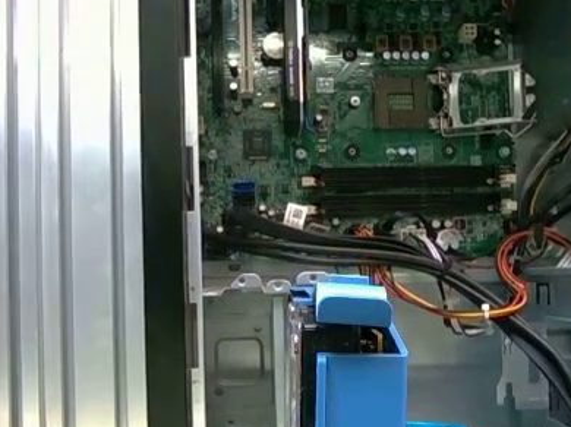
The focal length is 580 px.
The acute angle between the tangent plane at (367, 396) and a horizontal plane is 2°.
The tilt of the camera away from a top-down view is 7°.
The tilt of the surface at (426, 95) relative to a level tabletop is 5°.
